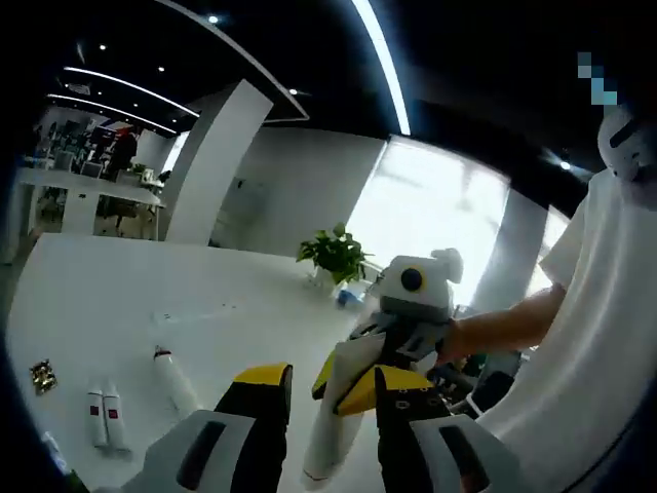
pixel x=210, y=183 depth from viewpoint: 2.22m
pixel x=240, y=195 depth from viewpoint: 3.11m
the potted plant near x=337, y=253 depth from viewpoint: 1.13m
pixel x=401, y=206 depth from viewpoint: 2.43m
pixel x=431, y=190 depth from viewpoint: 2.32m
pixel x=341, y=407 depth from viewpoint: 0.12m
